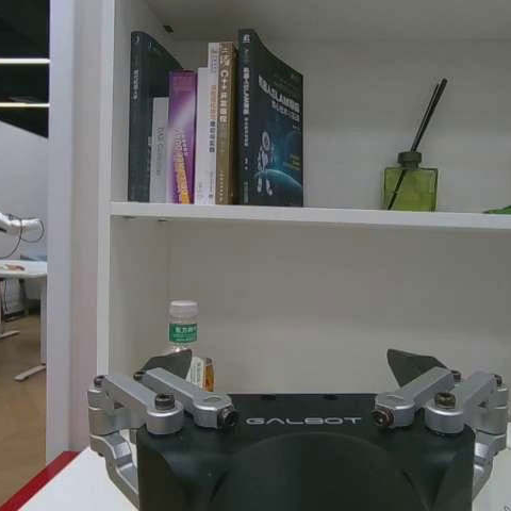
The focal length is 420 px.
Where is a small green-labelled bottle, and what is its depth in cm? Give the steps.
Location: (414, 194)
Edge pixels: (383, 180), (436, 182)
Apparent size = sqrt((436 - 383)^2 + (182 - 180)^2) = 53 px
True size: about 9.0 cm
Distance from the camera = focal length * true size / apparent size = 420 * 9.0 / 53 = 71.3 cm
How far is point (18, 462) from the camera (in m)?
1.887
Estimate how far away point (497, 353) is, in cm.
76.3
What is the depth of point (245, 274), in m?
0.810
